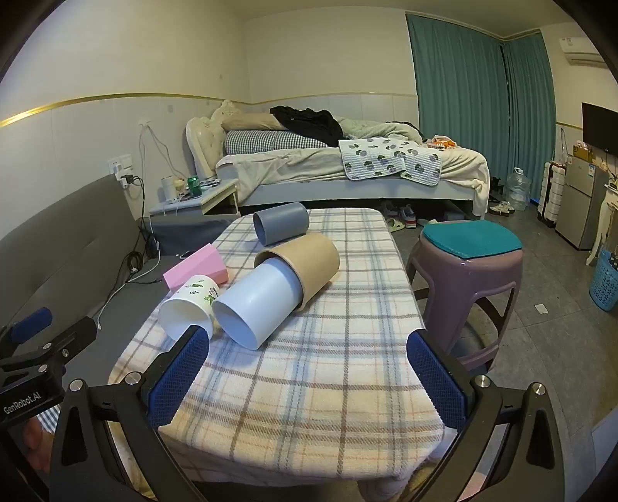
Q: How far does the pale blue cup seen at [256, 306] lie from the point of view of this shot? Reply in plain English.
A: Roughly 23 centimeters.
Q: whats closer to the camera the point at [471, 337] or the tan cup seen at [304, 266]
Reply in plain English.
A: Looks like the tan cup seen at [304, 266].
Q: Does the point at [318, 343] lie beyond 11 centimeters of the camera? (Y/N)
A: Y
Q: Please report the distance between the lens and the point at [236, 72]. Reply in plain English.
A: It's about 203 centimeters away.
